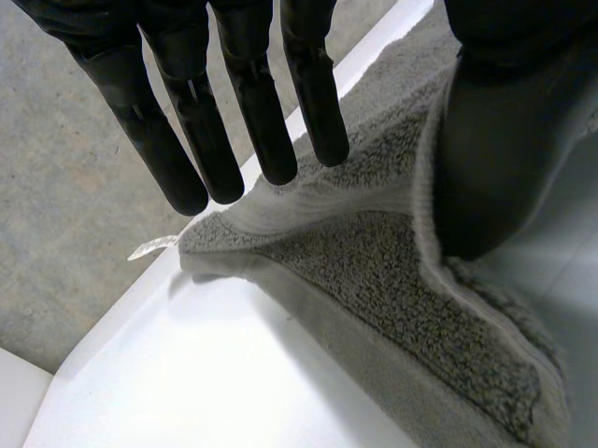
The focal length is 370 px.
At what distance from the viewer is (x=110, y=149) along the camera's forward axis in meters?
0.539

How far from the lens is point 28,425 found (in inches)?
17.12

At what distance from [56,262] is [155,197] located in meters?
0.170

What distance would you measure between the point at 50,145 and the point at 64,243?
5.57 inches

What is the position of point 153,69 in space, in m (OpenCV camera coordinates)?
(-0.214, -0.232, 0.534)

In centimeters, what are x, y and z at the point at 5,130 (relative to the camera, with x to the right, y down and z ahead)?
(-39.6, -13.0, 48.8)

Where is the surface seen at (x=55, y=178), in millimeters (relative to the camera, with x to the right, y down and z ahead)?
(-349, -69, 519)

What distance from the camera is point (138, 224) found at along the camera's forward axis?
57.1 centimetres

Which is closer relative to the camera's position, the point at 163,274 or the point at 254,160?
the point at 163,274

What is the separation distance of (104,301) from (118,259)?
0.069 m

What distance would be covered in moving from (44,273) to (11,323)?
8.4cm

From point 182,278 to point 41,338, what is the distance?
1.063 ft

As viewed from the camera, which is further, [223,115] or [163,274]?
[223,115]

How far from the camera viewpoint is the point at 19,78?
0.485 m

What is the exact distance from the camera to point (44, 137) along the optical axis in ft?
1.659

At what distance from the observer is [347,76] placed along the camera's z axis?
0.542 m

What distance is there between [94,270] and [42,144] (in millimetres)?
194

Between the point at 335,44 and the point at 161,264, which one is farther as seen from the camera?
the point at 335,44

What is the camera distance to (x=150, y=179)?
1.861ft

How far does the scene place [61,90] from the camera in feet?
1.653

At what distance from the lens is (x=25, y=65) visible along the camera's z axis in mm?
485
